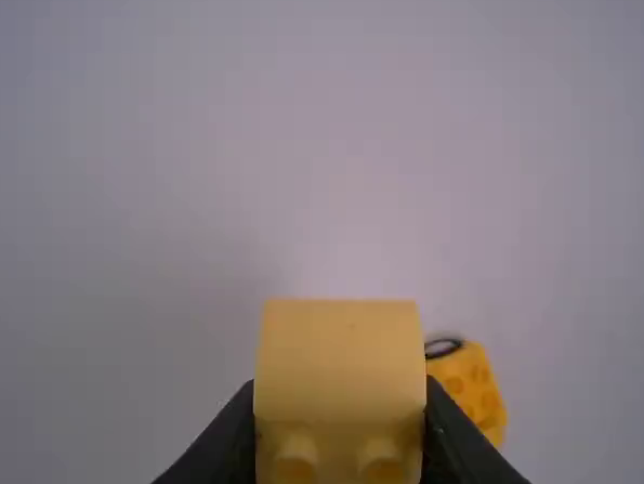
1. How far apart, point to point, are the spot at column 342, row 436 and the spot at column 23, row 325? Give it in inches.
About 8.1 inches, straight-line.
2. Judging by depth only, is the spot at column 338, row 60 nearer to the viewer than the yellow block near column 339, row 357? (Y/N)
N.
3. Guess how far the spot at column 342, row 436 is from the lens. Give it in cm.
It's 7.8 centimeters away.
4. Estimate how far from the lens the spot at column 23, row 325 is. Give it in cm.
The camera is 21.5 centimeters from the spot at column 23, row 325.
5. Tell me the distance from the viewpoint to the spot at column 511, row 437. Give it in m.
Maybe 0.252 meters.
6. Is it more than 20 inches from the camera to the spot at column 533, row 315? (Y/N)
N.
